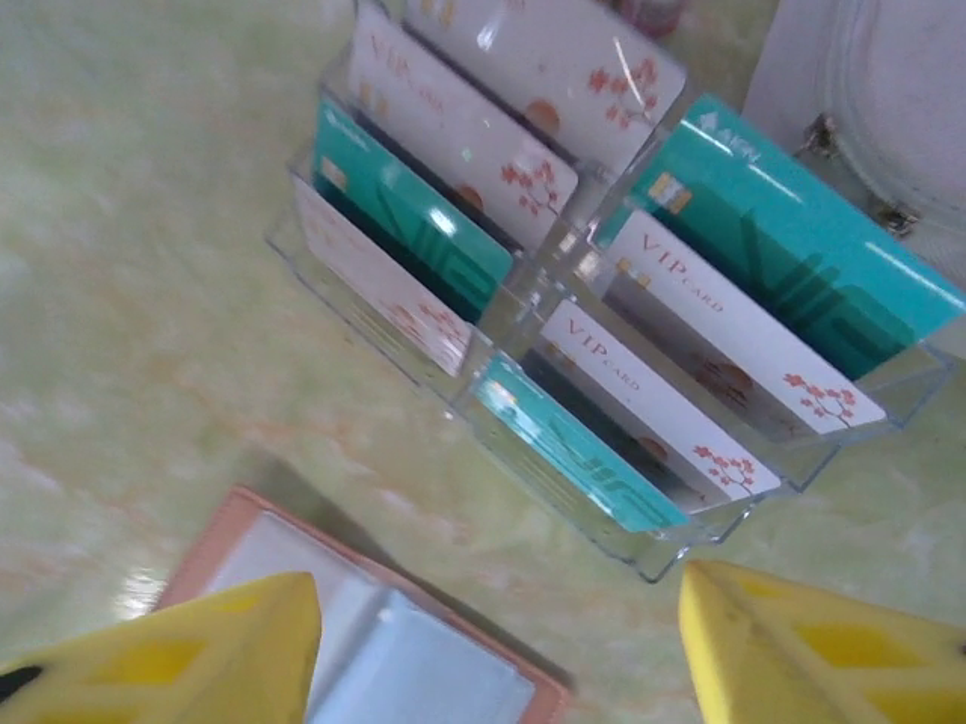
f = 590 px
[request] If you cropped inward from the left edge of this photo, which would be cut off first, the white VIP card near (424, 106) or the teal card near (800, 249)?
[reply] the white VIP card
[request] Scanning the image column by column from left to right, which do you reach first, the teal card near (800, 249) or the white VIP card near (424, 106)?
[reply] the white VIP card
